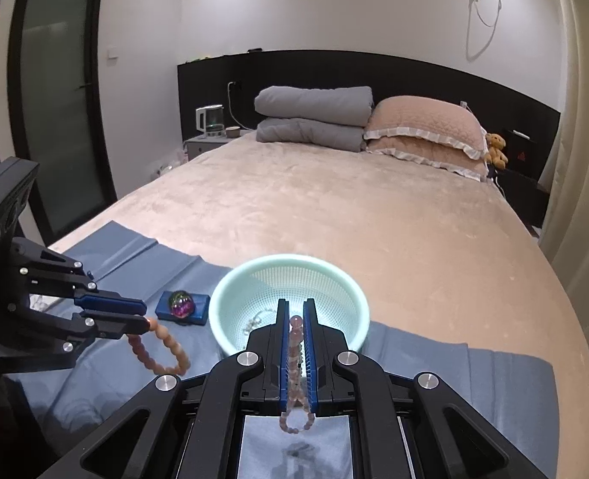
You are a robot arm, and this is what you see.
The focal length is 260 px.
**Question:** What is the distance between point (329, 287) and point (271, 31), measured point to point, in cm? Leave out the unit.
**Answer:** 186.2

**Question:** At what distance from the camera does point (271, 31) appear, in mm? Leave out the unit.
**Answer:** 1425

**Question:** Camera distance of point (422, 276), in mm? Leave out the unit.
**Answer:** 481

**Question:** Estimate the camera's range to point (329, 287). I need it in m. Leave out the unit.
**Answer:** 0.397

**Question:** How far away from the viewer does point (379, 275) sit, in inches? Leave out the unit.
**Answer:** 19.1

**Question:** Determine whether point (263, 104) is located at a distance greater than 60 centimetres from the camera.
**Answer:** Yes

